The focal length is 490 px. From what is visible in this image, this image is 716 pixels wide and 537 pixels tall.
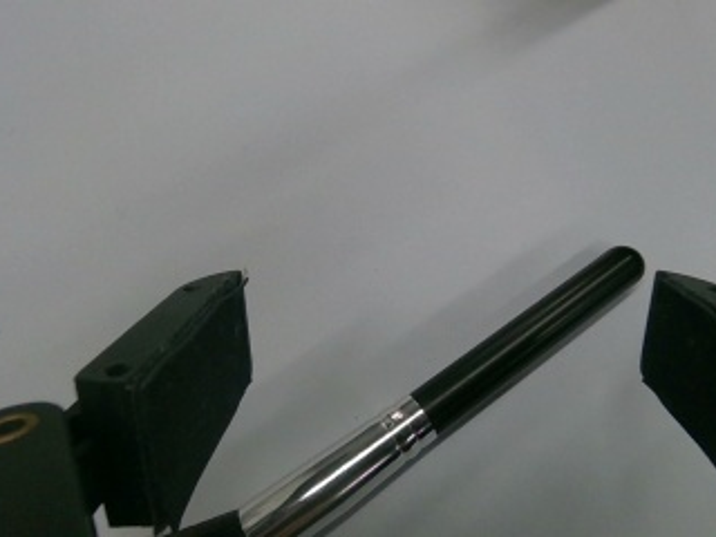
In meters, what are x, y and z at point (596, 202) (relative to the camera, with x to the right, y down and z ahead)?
(0.074, -0.020, 0.144)

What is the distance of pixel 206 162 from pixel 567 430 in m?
0.133

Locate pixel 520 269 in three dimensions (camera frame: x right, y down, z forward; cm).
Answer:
(4.7, 0.0, 13.7)

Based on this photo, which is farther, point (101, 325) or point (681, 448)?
point (101, 325)

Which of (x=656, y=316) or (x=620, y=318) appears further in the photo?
(x=620, y=318)

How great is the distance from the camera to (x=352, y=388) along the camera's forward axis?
12.7 cm

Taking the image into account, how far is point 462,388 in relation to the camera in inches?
4.53

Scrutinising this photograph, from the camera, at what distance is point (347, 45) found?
0.180 m

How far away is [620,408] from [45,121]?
202 mm

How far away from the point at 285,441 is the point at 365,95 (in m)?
0.115

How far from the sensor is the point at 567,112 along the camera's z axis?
0.159 metres

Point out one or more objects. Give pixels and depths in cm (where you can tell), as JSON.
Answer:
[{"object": "brush", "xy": [459, 388], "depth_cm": 11.5}, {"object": "silver band", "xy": [336, 464]}]

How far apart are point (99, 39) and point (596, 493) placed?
22.3 cm

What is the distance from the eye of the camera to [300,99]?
17.0 centimetres

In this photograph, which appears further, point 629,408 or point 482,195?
point 482,195

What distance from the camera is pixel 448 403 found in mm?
114

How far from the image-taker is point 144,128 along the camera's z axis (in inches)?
6.68

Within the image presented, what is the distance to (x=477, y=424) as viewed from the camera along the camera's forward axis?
12.0cm
